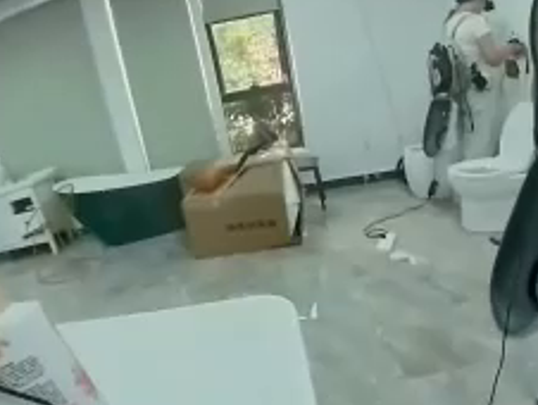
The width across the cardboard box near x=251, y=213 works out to 52 cm.
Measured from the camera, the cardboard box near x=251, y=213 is 243 cm away.
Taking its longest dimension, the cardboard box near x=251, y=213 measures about 80 cm.
